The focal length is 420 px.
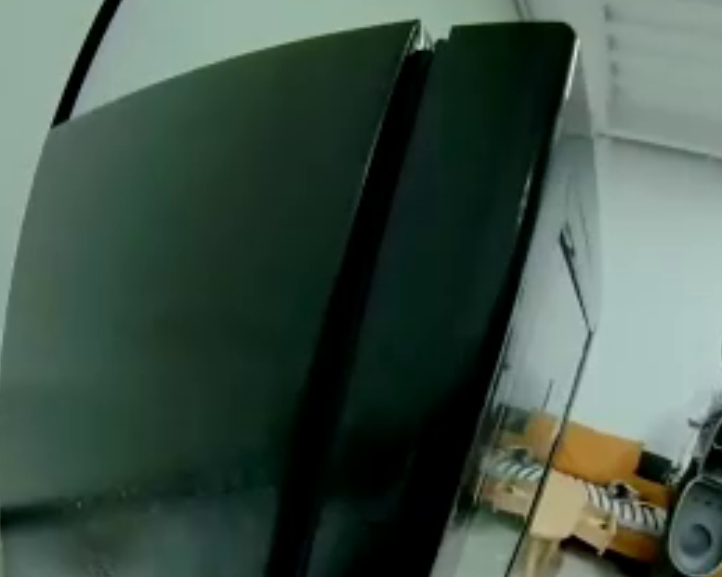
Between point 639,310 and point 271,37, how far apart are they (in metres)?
2.541

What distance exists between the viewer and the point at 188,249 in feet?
0.498

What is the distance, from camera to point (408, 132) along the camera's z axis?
0.432 feet

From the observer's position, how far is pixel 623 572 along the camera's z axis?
165.9cm

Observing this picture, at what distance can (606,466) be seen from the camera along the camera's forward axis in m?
2.106

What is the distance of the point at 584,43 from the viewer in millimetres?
1976

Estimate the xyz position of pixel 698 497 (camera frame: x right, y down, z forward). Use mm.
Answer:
(1516, 865, 1364)

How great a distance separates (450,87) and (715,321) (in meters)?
2.926

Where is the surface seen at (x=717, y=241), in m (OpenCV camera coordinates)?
(2.240, -0.428, 2.200)

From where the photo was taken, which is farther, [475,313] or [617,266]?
[617,266]

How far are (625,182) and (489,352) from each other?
3.153 m

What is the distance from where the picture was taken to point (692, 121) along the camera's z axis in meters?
2.310

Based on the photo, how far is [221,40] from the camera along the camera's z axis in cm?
80.9

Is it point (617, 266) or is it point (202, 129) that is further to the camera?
point (617, 266)

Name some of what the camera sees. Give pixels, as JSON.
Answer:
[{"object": "fridge", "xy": [252, 338]}]

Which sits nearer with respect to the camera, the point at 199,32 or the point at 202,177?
the point at 202,177

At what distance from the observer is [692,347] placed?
2145mm

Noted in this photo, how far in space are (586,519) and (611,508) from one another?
1.124 ft
